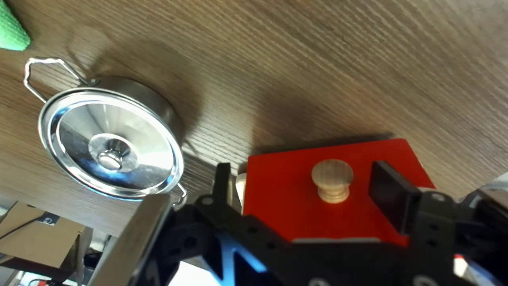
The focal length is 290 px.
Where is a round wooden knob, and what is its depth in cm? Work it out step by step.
Location: (332, 174)
Edge pixels: (332, 159), (332, 203)
Span in pixels = 203 - 159 = 44 px
True span ≈ 2.8 cm
Distance = focal length * true span / span in pixels = 290 * 2.8 / 44 = 18.5 cm
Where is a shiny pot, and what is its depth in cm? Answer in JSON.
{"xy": [107, 150], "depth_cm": 20.2}
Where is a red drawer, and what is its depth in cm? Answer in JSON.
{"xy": [285, 198], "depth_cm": 18.6}
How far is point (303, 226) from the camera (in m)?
0.169
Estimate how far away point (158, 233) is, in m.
0.095
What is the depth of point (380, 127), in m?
0.214
